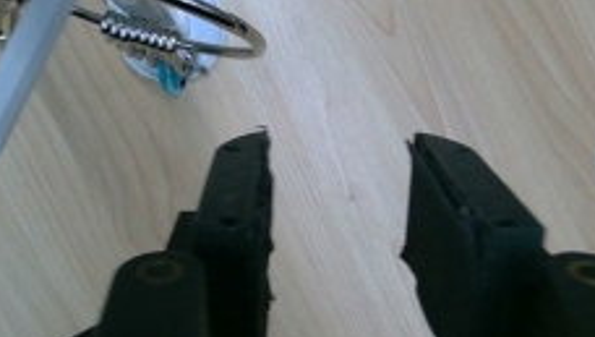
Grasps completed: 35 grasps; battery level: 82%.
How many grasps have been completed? 35 grasps.
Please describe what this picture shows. The picture shows two dark gripper jaws held open above a pale wood-grained surface, with a shiny item bearing a coil and a curved metal loop at the upper left, beside a pale bar.
please estimate depth for the spot at (155, 272)
Measure in centimeters. Answer in a sentence. The camera sees the spot at (155, 272) at a depth of 6.9 centimeters.
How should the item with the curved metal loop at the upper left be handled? It should be approached slowly and grasped gently, so that the loop does not catch on the gripper.
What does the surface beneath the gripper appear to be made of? Light-coloured wood or wood laminate.
